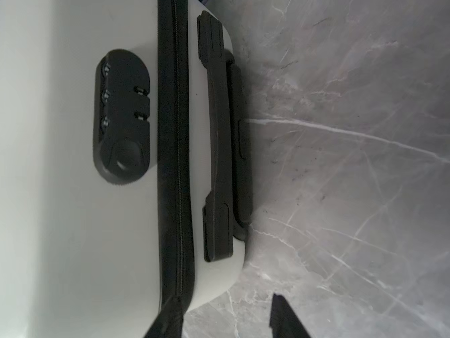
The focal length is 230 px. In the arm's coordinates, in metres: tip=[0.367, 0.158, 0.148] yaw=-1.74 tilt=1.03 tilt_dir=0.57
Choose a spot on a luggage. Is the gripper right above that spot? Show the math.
Luggage: pixel (116, 161)
Where the gripper would land: (344, 269)
Offset right in the image ~ -0.061 m
Offset up in the image ~ 0.067 m
Image right, in the arm's axes = (cos(yaw), sin(yaw)) = (cos(-1.74), sin(-1.74)) = (-0.168, -0.986)
Image up, in the arm's axes = (-sin(yaw), cos(yaw)) = (0.986, -0.168)
Move = offset right * image right + offset up * image up = -0.061 * (-0.168, -0.986) + 0.067 * (0.986, -0.168) = (0.076, 0.049) m
New position = tip + move = (0.367, 0.158) + (0.076, 0.049) = (0.443, 0.207) m
Distance to move = sqrt(0.076**2 + 0.049**2) = 0.090 m
Lined up (within 0.02 m)? 0.090 >= 0.02, so no
